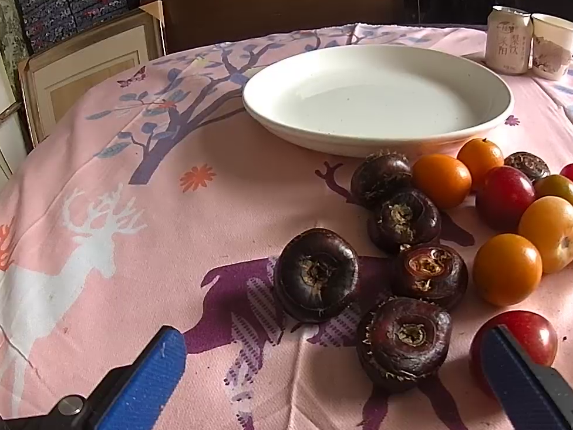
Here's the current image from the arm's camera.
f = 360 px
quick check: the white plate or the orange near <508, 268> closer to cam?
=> the orange
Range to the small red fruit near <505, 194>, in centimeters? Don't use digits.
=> twenty centimetres
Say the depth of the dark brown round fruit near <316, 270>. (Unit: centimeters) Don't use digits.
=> seventeen centimetres
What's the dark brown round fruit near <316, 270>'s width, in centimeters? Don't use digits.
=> four centimetres
